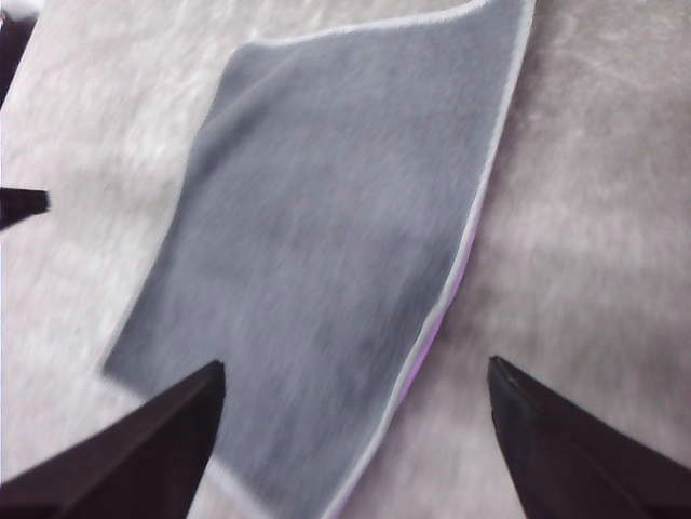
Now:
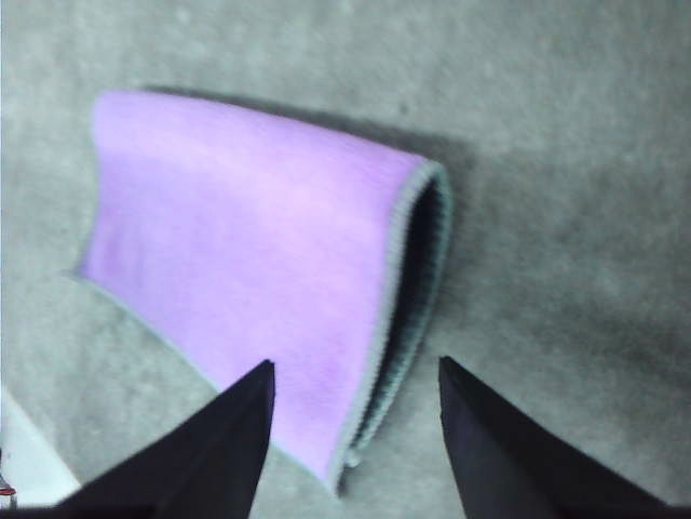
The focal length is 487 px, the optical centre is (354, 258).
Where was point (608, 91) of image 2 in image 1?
[579, 291]
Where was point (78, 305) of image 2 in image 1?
[80, 405]
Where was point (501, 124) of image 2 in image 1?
[493, 302]
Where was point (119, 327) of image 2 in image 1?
hidden
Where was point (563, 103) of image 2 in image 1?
[543, 294]
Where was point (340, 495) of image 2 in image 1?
out of view
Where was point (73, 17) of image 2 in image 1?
[126, 143]
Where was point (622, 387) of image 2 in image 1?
out of view
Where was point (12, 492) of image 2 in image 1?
out of view
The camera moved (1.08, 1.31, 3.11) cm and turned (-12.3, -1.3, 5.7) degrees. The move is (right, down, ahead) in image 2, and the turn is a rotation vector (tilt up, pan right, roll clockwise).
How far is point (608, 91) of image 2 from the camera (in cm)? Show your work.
Match in image 1: (579, 291)
Lens distortion: small
With the camera's turn undone = (579, 291) rotated by (12.3, 1.3, -5.7) degrees = (593, 162)
Shift in y = 162 − 91 = 71 px
Pixels from centre = 162 − 258 = -96 px
Depth = (focal length × move down − pixels from centre × move ahead) ÷ shift = (487 × 1.31 − (-96) × 3.11) ÷ 71 = (637.97 − (-298.56)) ÷ 71 = 936.53 ÷ 71 = 13.2 cm
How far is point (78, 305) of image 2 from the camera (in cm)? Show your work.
Match in image 1: (80, 405)
Lens distortion: small
With the camera's turn undone = (80, 405) rotated by (12.3, 1.3, -5.7) degrees = (116, 319)
Shift in x = 116 − 78 = 38 px
Pixels from centre = 116 − 354 = -238 px
Depth = (focal length × move right − pixels from centre × move ahead) ÷ shift = (487 × 1.08 − (-238) × 3.11) ÷ 38 = (525.96 − (-740.18)) ÷ 38 = 1266.14 ÷ 38 = 33.3 cm
